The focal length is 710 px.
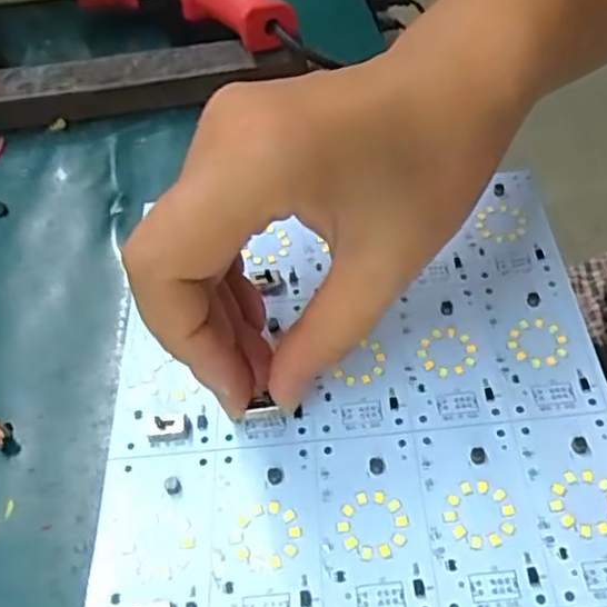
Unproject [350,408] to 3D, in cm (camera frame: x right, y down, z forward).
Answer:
(1.6, 3.5, 23.6)

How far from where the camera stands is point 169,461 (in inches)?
9.09

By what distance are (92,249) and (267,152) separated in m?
0.186

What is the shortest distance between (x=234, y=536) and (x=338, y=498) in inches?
1.30

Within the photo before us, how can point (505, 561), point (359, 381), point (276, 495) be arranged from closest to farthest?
1. point (505, 561)
2. point (276, 495)
3. point (359, 381)

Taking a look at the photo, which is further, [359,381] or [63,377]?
[63,377]

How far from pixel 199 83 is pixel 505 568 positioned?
295 mm

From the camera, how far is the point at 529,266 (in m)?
0.268

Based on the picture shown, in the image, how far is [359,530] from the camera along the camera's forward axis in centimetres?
21.0

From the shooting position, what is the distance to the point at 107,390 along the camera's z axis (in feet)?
0.945

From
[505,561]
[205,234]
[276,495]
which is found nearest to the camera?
[205,234]

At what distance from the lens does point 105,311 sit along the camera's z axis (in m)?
0.316

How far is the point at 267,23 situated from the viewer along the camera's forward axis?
0.381 metres

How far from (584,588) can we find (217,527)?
0.107m

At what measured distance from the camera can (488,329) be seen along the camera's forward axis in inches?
9.86

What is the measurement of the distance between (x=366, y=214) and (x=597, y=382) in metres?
0.103

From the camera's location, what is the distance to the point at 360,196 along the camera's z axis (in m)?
0.189

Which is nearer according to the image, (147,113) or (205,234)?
(205,234)

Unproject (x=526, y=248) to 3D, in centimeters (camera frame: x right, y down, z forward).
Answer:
(8.7, -2.2, 27.2)

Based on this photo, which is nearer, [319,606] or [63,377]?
[319,606]

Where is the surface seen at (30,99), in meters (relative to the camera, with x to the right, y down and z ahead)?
(-0.144, -0.108, 0.389)

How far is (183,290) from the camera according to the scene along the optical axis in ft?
0.605
